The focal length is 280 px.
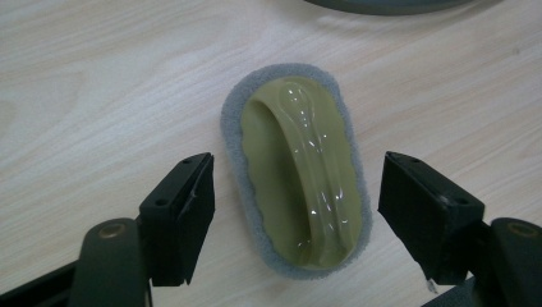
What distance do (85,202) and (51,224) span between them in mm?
24

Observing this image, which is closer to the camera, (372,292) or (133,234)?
(133,234)

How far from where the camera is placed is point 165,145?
0.588 feet

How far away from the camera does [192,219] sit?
7.9cm

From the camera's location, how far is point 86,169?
0.173 meters

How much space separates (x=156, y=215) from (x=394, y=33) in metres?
0.202

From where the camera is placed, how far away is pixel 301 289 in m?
0.201

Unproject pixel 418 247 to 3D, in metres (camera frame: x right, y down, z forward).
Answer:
(0.044, 0.028, 0.080)

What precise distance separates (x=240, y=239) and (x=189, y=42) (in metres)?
0.135

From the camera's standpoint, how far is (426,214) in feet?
0.250

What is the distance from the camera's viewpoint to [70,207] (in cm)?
17.3

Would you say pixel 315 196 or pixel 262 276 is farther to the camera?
pixel 262 276

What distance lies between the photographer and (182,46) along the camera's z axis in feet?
0.577

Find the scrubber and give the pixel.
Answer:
(294, 173)

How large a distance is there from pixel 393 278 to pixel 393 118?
0.123 m

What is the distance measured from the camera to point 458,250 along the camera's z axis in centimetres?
7.0

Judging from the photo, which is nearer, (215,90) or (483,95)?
(215,90)

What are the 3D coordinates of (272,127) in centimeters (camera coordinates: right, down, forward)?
(0.2, -1.4, 15.2)
